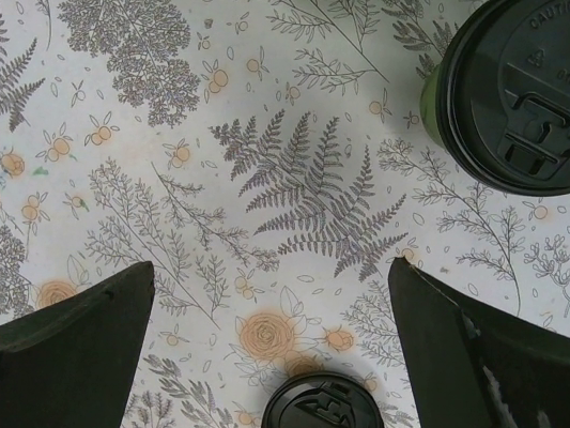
The TCP must translate sideways to align with the black lid at <527, 91>, by 10.3cm to the right.
Along the gripper's pointing direction, the black lid at <527, 91> lies ahead of the fingertips by 6.6cm.
